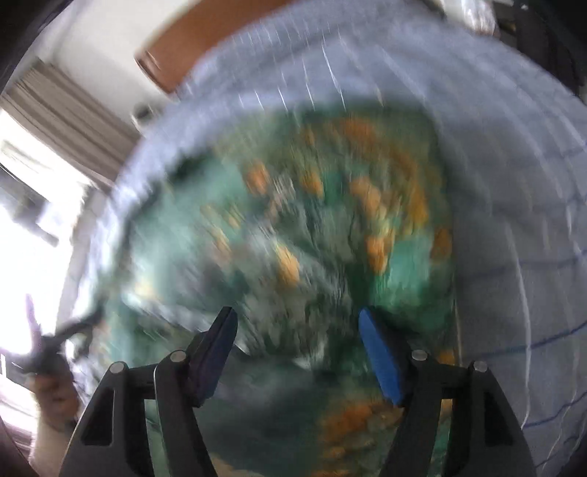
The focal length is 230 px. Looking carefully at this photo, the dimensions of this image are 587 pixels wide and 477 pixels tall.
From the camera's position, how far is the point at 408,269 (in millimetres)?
99

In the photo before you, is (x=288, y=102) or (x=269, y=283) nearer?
(x=269, y=283)

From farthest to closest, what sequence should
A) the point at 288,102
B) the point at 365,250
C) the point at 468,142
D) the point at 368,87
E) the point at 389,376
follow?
the point at 288,102
the point at 368,87
the point at 468,142
the point at 365,250
the point at 389,376

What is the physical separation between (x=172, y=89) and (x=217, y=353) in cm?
202.1

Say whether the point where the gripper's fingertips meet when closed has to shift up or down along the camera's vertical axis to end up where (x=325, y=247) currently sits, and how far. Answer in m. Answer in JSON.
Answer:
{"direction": "up", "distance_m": 0.040}

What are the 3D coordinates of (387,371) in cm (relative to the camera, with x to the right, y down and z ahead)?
(3.4, 4.3, 7.1)

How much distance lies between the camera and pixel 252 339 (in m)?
0.139

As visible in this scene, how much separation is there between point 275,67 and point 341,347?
2.198 feet

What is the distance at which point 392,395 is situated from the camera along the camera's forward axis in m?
0.062

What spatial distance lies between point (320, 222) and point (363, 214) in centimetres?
2.6

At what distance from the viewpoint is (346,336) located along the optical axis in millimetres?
114

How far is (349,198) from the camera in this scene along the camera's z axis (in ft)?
0.417

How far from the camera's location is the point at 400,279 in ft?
0.326

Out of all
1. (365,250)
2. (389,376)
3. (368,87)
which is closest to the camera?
(389,376)

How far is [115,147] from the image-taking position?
153.2cm

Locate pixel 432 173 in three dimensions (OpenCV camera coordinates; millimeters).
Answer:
(88, -52, 119)

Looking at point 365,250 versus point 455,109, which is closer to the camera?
point 365,250

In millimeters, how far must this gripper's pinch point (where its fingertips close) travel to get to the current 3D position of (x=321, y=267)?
33

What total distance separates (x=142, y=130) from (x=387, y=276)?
2.241 metres

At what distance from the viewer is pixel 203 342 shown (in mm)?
82

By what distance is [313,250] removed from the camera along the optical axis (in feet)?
0.421

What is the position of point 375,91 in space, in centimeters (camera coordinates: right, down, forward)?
(10.7, -21.7, 23.3)

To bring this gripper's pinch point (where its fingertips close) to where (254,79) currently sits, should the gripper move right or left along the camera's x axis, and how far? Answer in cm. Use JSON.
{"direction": "left", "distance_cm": 11.4}

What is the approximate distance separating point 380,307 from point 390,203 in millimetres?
55

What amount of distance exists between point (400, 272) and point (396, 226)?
0.080ft

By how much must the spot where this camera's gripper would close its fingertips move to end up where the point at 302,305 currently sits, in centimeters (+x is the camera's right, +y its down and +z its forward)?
(0.3, -0.7, -0.2)
